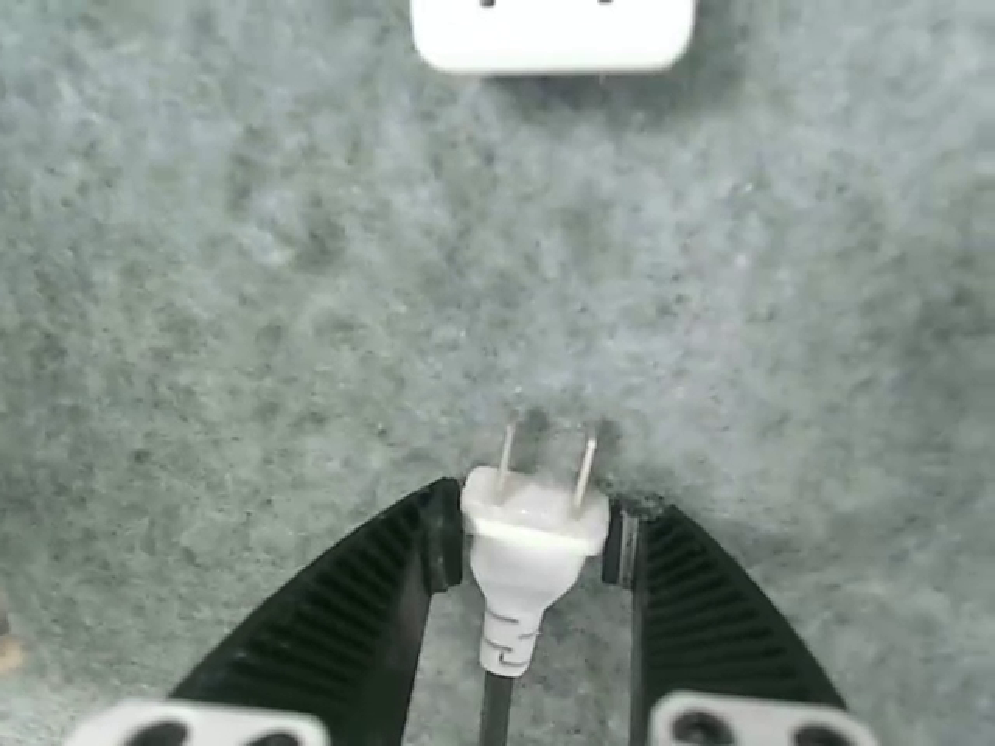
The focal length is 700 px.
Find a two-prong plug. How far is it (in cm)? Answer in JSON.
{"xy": [529, 544], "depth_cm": 11.9}
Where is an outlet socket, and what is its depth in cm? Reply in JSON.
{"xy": [552, 34], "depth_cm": 8.4}
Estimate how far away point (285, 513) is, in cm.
14.5
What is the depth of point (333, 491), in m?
0.14
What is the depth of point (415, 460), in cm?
13.6
